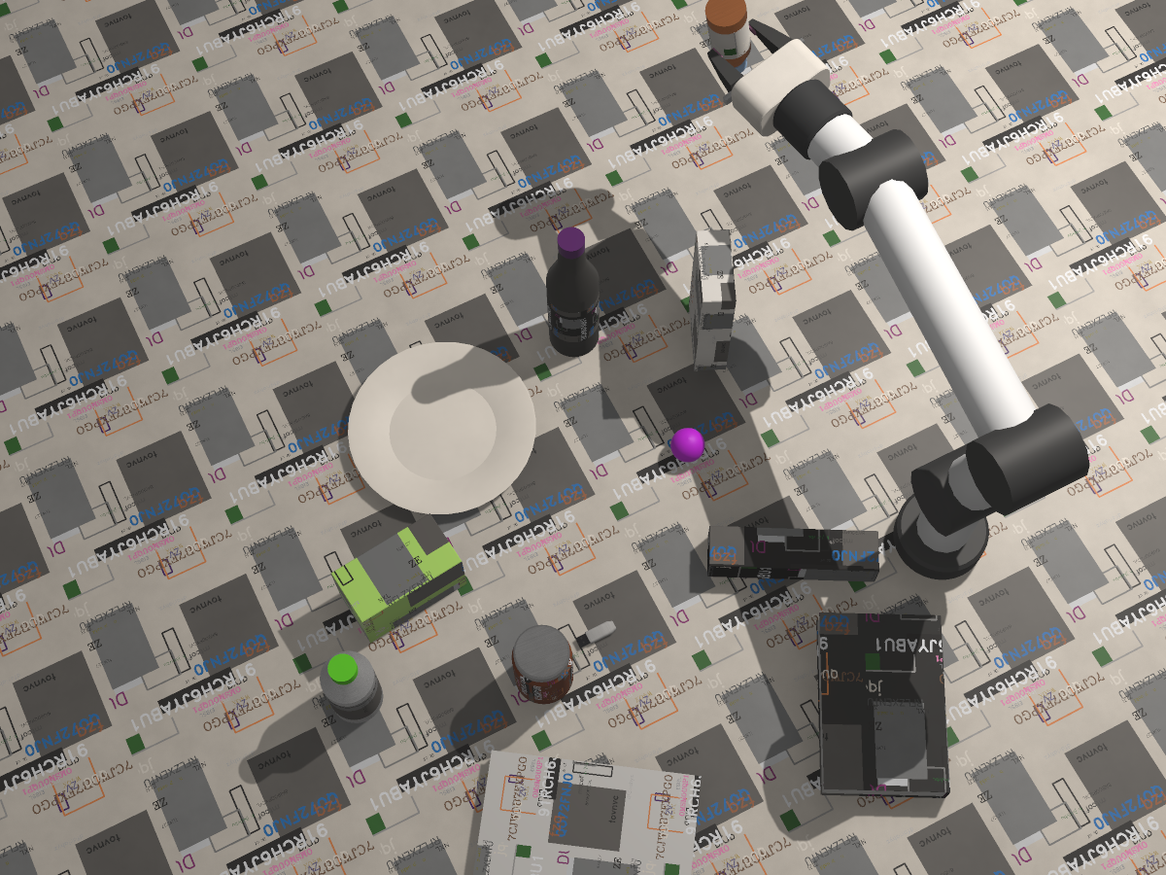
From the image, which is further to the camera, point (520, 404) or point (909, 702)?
point (520, 404)

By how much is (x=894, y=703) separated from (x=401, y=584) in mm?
548

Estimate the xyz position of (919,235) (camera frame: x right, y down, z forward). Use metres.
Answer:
(0.338, -0.202, 1.747)

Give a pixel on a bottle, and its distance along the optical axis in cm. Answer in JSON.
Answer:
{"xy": [572, 297], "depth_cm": 194.5}

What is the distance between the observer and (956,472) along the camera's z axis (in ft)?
5.824

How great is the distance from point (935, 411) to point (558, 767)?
611mm

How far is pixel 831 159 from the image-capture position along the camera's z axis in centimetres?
179.6

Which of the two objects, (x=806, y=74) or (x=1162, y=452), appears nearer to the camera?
(x=806, y=74)

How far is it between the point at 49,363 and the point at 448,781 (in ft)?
2.309

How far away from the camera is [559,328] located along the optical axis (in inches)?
79.48

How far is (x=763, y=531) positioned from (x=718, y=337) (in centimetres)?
22.8

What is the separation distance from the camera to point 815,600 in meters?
1.958

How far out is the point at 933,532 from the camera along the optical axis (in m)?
1.905

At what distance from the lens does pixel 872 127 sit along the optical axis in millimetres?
2201

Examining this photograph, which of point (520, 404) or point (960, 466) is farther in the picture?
point (520, 404)

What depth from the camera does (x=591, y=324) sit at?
2.018 m

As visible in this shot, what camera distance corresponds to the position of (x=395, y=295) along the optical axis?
211.4 cm

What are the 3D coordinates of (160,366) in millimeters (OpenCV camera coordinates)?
(-504, -85, 2080)
